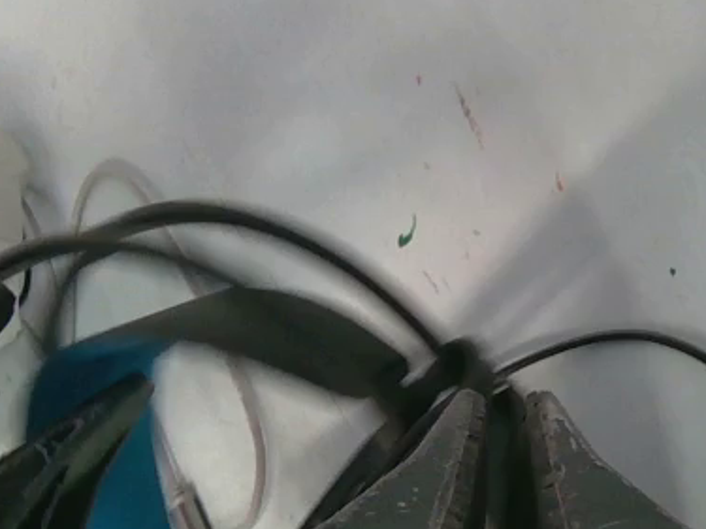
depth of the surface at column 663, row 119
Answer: ~209mm.
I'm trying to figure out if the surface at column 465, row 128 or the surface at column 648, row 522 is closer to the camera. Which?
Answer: The surface at column 648, row 522.
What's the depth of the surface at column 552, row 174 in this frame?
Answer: ~235mm.
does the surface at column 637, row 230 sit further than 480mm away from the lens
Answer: No.
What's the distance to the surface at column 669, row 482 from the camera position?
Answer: ~211mm.
